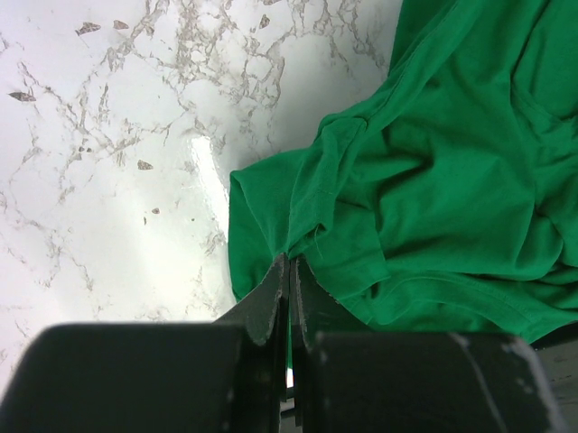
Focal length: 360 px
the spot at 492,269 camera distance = 249 millimeters
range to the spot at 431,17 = 230 millimeters
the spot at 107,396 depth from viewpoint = 30 millimeters
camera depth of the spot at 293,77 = 239 millimeters
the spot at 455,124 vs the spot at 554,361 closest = The spot at 455,124
